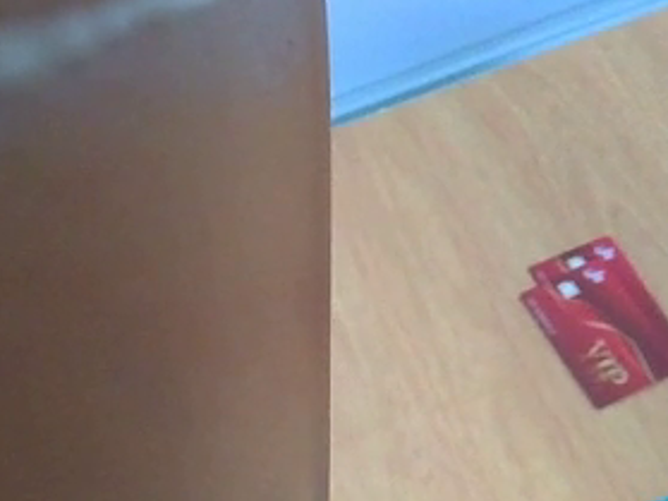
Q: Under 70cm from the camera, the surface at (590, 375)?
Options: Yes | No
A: Yes
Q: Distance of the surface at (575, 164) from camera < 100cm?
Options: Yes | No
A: Yes
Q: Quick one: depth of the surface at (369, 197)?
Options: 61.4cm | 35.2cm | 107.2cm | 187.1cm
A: 61.4cm
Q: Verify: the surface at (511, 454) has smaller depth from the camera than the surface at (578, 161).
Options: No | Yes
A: Yes
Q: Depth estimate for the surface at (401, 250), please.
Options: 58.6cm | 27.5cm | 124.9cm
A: 58.6cm
